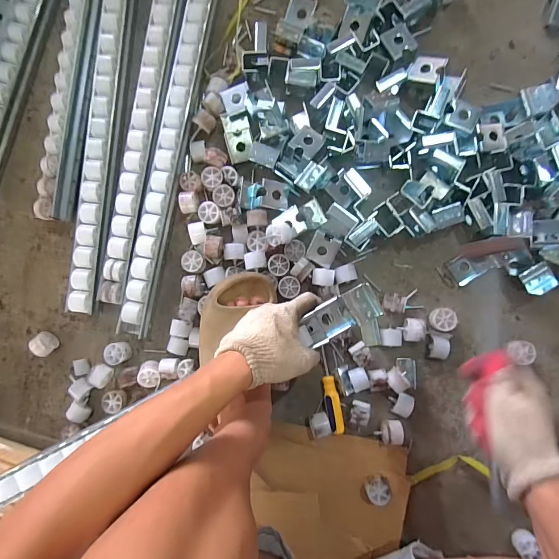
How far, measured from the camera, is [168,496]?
265mm

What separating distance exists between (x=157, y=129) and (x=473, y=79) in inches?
21.23

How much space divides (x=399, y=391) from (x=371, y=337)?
0.295ft

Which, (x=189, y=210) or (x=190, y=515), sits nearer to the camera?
(x=190, y=515)

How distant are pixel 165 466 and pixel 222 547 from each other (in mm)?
91

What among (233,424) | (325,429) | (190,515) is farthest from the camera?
(325,429)

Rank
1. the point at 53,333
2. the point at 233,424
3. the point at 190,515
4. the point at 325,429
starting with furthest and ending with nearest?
the point at 53,333 → the point at 325,429 → the point at 233,424 → the point at 190,515

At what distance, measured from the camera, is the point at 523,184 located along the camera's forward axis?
53.1 cm

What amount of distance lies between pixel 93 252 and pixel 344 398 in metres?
0.464

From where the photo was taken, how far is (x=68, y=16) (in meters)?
0.579

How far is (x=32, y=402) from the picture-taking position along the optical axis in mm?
594

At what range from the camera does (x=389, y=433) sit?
51.9 centimetres

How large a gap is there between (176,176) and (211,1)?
11.82 inches

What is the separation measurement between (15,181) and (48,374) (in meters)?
0.343

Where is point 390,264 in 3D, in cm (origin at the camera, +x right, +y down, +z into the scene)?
(18.1, -2.5, 57.3)

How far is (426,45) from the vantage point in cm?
61.9

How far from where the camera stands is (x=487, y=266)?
553 mm

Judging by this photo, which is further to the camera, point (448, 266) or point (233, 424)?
point (448, 266)

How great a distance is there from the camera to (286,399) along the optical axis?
0.565 metres

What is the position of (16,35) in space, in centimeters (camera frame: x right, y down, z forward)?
(-44.9, -41.7, 59.6)

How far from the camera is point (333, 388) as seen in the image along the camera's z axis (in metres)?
0.548

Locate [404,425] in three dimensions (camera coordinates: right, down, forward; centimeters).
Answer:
(19.4, 22.6, 54.2)

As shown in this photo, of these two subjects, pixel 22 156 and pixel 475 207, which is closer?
pixel 475 207
